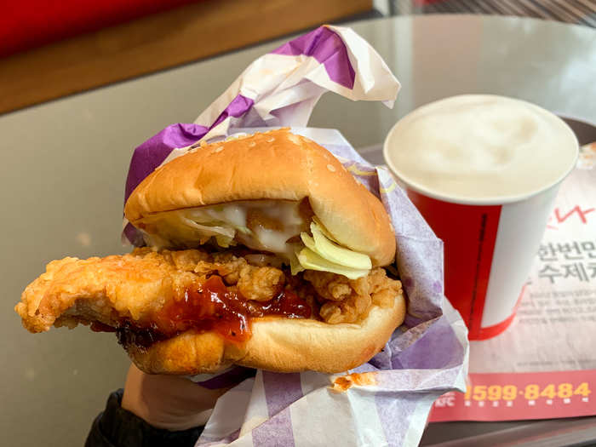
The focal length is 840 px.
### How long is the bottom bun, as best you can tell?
10.5 centimetres

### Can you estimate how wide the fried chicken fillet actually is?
8.6 centimetres

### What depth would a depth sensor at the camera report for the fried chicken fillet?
33.4 centimetres

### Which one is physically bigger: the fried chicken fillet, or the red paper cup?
The fried chicken fillet

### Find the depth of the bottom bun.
32.2 centimetres

